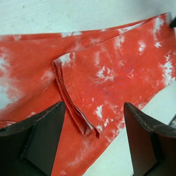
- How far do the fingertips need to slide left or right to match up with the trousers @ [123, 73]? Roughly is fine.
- right: 2 inches
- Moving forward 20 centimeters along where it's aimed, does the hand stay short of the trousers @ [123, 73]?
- no
